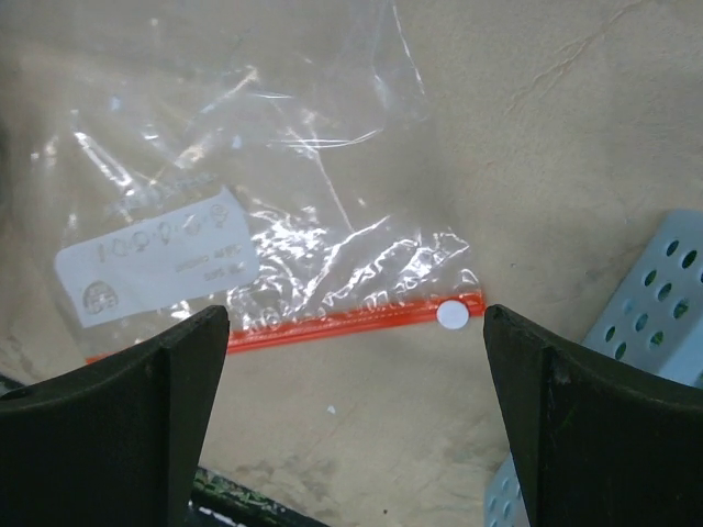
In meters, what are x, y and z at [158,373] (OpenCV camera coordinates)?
(-0.046, 0.024, 0.098)

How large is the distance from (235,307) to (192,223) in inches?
2.14

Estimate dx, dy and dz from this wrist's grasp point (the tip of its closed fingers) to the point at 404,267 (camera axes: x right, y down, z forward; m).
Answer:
(0.025, -0.017, 0.075)

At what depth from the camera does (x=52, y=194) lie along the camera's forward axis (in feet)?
0.840

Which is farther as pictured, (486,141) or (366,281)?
(366,281)

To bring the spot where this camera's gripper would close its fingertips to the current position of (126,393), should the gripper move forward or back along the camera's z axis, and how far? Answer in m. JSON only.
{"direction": "back", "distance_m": 0.065}

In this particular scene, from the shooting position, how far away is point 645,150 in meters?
0.184

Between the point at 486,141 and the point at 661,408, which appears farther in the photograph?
the point at 486,141

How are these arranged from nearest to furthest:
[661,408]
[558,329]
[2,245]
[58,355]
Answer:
[661,408] < [558,329] < [2,245] < [58,355]

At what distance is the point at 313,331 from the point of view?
0.248m

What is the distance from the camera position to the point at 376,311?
23.6 cm

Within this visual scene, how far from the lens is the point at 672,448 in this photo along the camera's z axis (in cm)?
6.0

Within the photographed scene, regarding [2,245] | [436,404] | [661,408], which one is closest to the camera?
[661,408]

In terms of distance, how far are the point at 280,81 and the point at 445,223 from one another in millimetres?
105

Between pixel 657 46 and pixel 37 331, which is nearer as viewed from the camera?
pixel 657 46

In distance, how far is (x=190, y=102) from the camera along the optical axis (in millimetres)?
219

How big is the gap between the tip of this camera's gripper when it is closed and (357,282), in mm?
84

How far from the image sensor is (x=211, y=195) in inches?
9.22

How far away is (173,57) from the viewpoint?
0.213m

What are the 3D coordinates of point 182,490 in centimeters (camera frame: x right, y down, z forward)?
(-4.6, 5.8, 11.1)

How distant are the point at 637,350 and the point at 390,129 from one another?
0.456 feet

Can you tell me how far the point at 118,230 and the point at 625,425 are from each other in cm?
26.7

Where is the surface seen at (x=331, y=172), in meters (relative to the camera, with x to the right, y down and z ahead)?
(-0.014, -0.048, 0.216)

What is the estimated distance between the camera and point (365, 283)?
0.232 m

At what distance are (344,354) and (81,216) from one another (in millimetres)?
178

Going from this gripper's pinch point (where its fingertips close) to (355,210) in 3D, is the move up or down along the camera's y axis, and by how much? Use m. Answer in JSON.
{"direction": "up", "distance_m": 0.046}

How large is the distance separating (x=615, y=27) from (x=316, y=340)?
0.205 m
